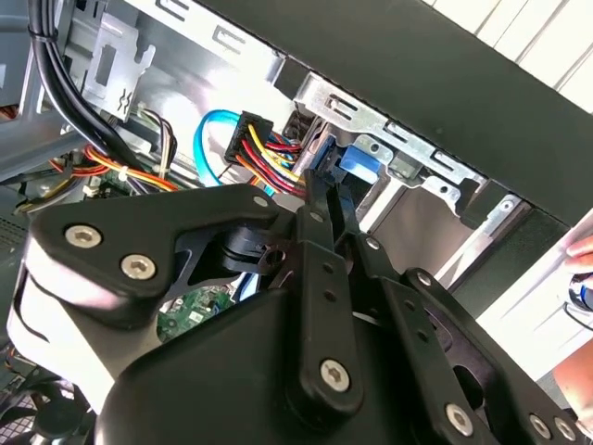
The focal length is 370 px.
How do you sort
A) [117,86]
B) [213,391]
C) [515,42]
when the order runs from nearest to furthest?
1. [213,391]
2. [117,86]
3. [515,42]

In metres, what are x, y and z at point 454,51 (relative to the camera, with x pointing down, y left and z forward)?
(-0.056, -0.053, 0.120)

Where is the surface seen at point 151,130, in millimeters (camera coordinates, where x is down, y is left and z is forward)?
(-76, 122, 309)

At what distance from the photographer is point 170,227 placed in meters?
0.09

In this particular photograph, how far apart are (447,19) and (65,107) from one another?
0.616ft

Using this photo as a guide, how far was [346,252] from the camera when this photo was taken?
128 millimetres

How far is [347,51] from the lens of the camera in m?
0.12

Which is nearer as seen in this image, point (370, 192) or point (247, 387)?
point (247, 387)

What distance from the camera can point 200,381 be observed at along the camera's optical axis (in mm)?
61

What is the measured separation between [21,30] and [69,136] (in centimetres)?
7.0

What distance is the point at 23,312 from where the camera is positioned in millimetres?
78

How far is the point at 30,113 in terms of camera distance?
21.0 centimetres

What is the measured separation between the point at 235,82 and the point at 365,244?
0.719ft

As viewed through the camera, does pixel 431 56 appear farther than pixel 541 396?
Yes

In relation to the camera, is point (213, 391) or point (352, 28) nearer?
point (213, 391)

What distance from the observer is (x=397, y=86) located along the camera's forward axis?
12.6cm

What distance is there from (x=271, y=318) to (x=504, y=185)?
0.356 feet

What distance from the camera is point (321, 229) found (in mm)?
117

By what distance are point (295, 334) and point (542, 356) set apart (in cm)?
43.5

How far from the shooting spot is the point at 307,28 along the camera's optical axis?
0.12 meters

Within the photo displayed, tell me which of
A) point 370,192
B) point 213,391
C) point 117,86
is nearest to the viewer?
point 213,391

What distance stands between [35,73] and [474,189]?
0.750 feet

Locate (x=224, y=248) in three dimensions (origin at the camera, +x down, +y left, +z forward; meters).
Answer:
(0.009, 0.021, 0.111)
